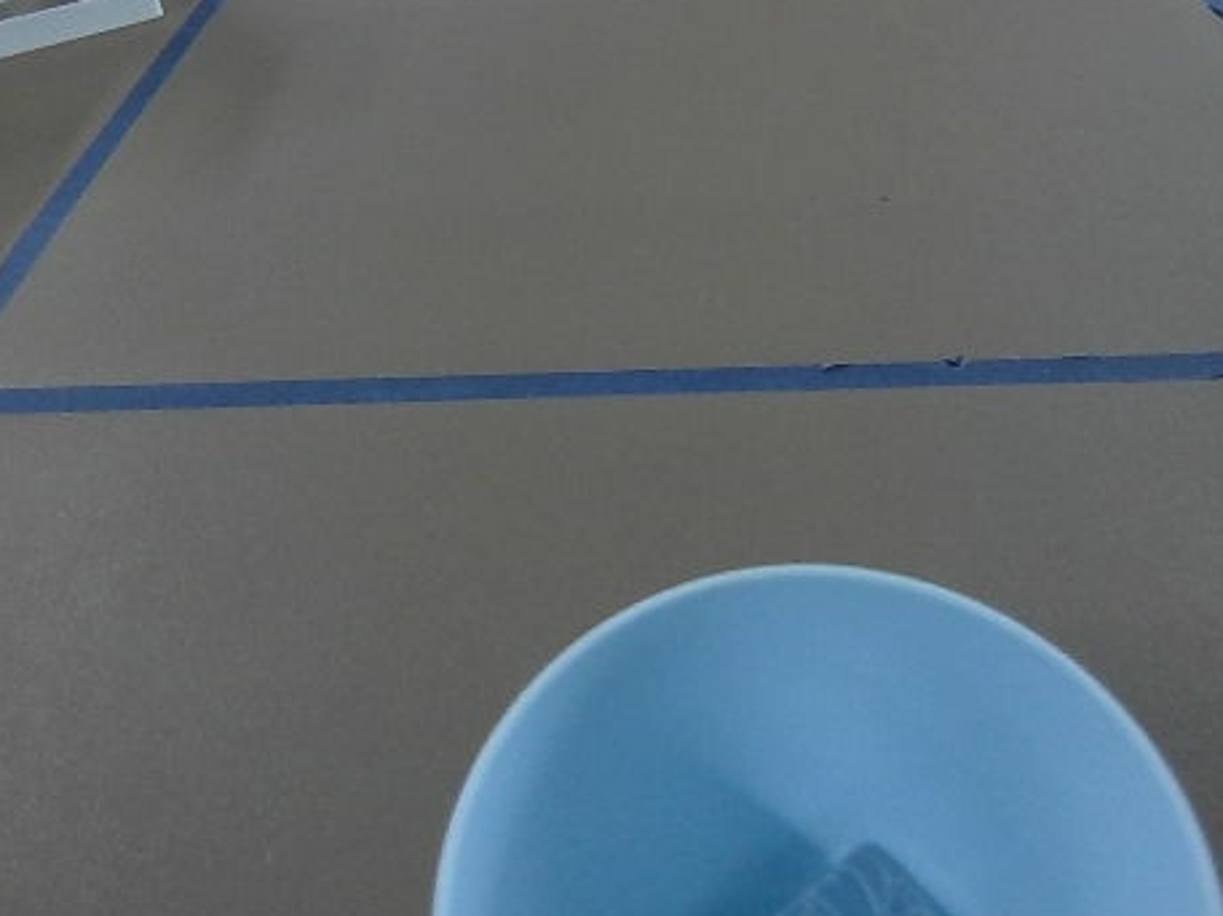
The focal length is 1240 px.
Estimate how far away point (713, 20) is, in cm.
48.5
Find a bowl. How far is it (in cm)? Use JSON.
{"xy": [774, 719], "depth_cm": 16.6}
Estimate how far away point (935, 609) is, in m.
0.150
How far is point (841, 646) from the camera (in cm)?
15.8
